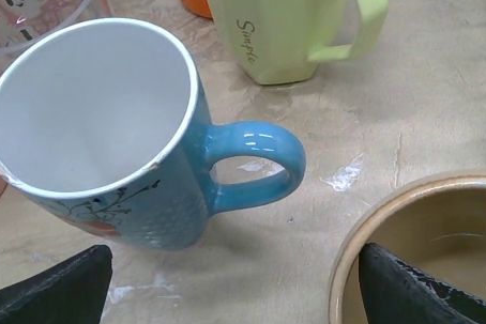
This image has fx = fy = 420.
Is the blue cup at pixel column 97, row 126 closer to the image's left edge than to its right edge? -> yes
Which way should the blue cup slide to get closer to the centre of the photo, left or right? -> right
